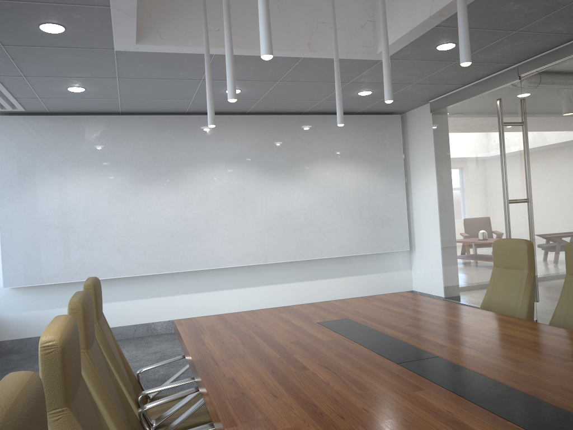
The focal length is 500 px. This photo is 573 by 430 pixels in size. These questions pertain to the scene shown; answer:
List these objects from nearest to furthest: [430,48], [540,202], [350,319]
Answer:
[350,319] < [430,48] < [540,202]

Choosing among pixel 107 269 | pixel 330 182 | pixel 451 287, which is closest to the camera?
pixel 107 269

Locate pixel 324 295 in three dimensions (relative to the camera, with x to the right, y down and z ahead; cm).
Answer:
(68, 142, 876)

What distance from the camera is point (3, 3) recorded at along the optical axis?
12.5 feet

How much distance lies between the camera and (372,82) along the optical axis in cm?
686

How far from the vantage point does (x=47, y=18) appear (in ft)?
13.5

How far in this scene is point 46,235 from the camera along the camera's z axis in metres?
7.25

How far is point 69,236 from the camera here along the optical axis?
7.35 meters

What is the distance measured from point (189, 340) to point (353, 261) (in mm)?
5713

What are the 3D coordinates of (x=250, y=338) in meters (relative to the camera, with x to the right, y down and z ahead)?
(-0.25, 0.86, 3.48)

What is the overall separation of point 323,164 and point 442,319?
17.1 ft

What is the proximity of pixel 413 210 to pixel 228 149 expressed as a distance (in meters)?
3.58

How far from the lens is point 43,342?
5.32 feet

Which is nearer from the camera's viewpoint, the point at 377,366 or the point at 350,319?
the point at 377,366

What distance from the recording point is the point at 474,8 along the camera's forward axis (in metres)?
4.50

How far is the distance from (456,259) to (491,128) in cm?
216

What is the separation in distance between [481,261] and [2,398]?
7.27m

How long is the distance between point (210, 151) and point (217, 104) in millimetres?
823

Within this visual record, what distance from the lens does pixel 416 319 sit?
3.73 meters

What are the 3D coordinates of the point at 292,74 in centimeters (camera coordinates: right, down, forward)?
(7, -176, 620)

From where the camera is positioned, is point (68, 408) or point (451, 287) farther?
point (451, 287)

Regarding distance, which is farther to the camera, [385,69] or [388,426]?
[385,69]

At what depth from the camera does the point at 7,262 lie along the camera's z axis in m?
7.09
